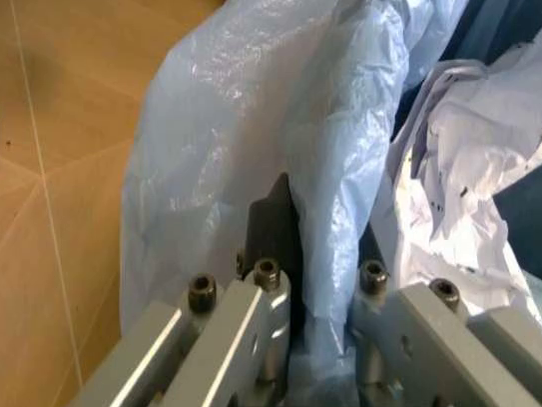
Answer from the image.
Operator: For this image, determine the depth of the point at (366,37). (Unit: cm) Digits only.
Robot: 10.5
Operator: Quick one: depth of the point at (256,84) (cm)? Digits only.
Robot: 16.0
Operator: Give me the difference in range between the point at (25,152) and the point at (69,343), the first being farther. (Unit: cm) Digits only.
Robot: 7.1
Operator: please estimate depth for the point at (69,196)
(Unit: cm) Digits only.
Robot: 43.9
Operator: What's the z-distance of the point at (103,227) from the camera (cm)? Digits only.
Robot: 43.2
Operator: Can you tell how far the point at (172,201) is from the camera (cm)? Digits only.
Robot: 15.4
